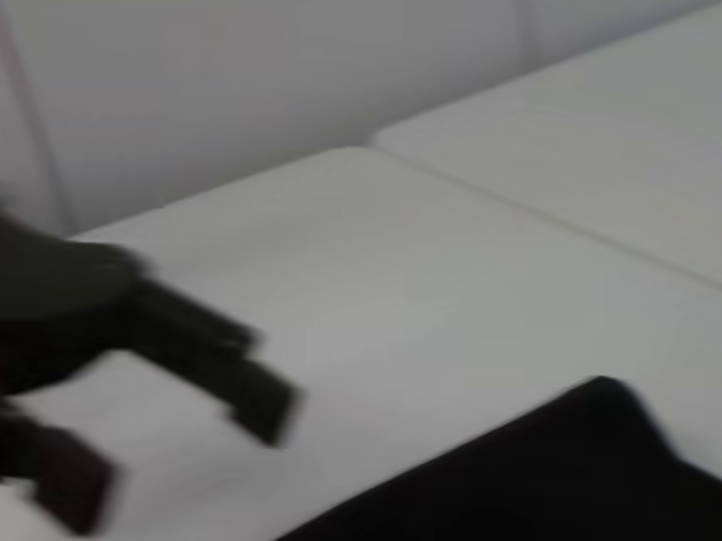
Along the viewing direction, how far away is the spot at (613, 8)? 0.940 m
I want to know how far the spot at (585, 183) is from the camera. 0.682 m
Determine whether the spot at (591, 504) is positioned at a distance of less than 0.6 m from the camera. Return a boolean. true
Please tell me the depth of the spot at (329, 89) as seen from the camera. 0.840 m
